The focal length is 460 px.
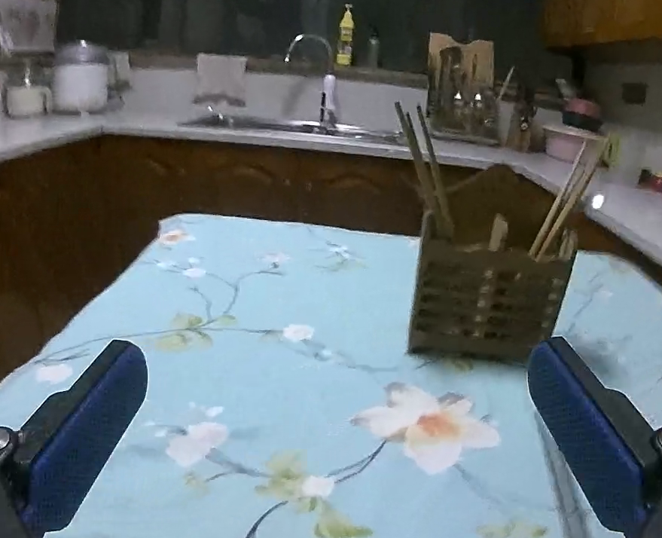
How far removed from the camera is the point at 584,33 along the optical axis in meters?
1.382

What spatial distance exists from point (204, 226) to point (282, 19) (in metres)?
1.592

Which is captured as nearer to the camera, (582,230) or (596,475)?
(596,475)

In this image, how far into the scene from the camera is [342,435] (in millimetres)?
333

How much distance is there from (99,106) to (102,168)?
1.418 feet

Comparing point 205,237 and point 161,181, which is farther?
point 161,181

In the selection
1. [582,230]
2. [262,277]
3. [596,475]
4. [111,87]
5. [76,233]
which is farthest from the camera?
[111,87]

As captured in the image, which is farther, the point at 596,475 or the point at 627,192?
the point at 627,192

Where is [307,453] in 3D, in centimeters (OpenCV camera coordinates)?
(-1.6, 13.1, 31.2)

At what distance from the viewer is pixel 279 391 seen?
1.229ft

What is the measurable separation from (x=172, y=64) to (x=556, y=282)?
1.950 metres

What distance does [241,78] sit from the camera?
1842 mm

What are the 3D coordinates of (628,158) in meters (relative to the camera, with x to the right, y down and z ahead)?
(0.944, -0.319, 1.222)

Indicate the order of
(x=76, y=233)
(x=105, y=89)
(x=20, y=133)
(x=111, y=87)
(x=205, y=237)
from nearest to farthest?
(x=205, y=237) → (x=20, y=133) → (x=76, y=233) → (x=105, y=89) → (x=111, y=87)

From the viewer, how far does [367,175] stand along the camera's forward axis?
1.437 meters

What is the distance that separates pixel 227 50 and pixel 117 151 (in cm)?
83.6

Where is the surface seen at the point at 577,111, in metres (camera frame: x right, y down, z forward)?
(0.998, -0.608, 1.604)

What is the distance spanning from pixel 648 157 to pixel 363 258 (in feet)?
4.583

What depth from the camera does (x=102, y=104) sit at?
1723mm

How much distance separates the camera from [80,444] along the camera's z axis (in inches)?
3.06

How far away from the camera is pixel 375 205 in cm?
147.3

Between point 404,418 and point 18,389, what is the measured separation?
313 mm

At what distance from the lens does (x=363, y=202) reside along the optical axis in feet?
4.826
